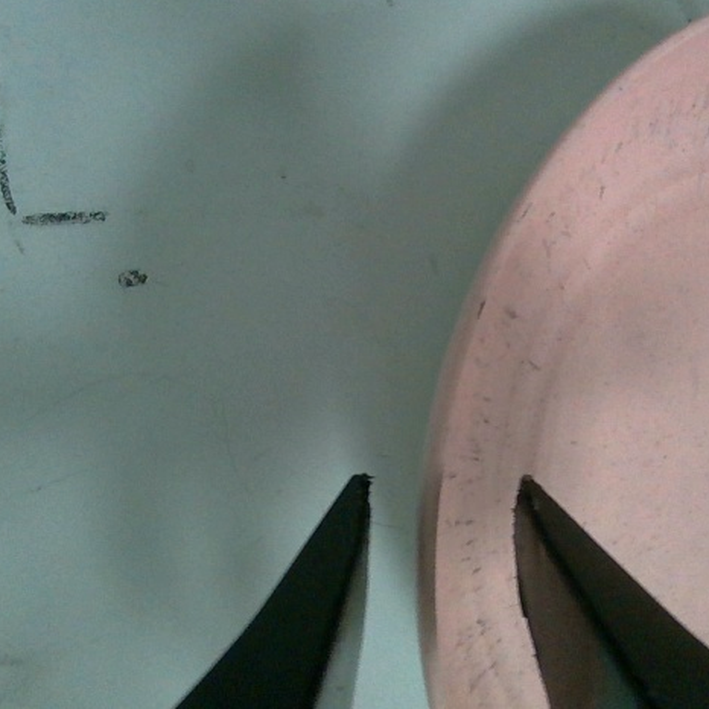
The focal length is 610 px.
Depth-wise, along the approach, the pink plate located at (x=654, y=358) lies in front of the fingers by 51 millimetres.
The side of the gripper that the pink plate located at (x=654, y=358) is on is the right.
